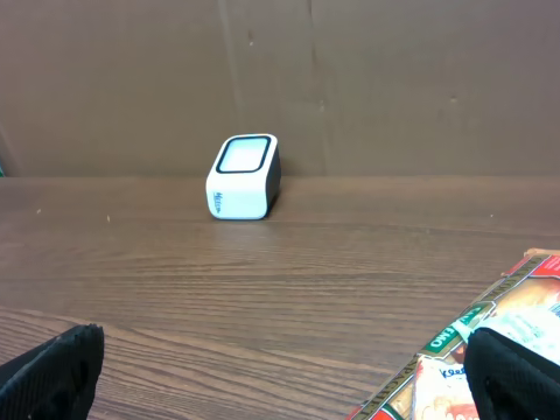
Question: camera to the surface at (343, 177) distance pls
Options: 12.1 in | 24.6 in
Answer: 24.6 in

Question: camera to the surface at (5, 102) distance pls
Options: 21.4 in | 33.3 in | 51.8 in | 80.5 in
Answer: 33.3 in

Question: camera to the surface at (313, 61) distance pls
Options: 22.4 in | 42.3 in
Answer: 22.4 in

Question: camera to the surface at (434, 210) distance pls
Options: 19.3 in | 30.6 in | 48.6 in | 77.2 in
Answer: 19.3 in

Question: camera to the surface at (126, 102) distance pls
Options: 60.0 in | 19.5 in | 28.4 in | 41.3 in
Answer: 28.4 in

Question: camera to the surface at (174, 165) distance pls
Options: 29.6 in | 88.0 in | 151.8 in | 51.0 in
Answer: 29.6 in

